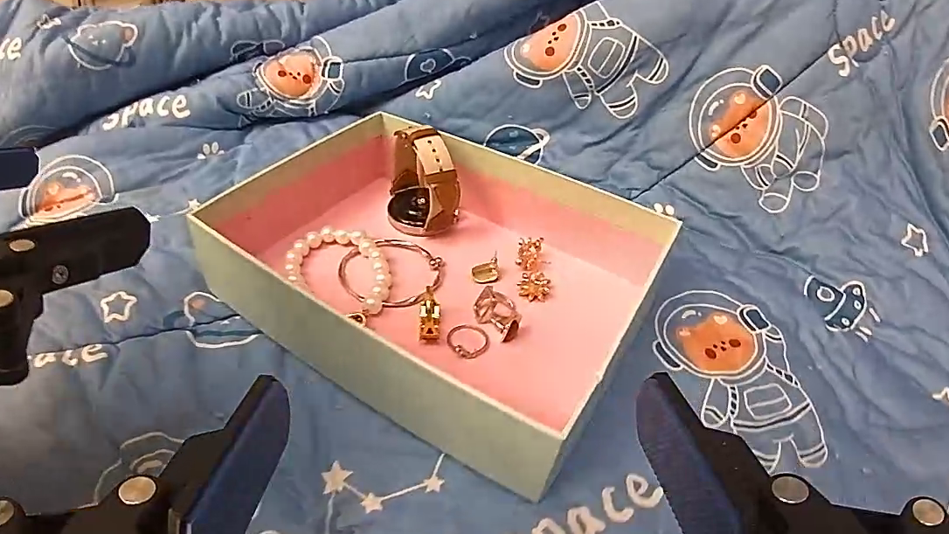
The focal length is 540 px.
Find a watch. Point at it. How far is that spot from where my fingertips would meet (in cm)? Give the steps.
Where the fingertips would meet: pixel (464, 382), depth ~ 12.9 cm
Watch: pixel (429, 165), depth ~ 28.4 cm
Ahead = object depth - fingertip depth = 28.4 - 12.9 = 15.5 cm
Right of the fingertips ~ -1.8 cm
Down from the fingertips ~ -7.3 cm
Distance = sqrt(ahead**2 + right**2 + down**2) = sqrt(15.5**2 + (-1.8)**2 + (-7.3)**2) = 17.2 cm
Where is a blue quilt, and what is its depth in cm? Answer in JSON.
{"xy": [910, 283], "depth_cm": 27.1}
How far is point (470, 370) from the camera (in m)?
0.239
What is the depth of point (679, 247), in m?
0.316
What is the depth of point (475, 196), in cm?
32.6
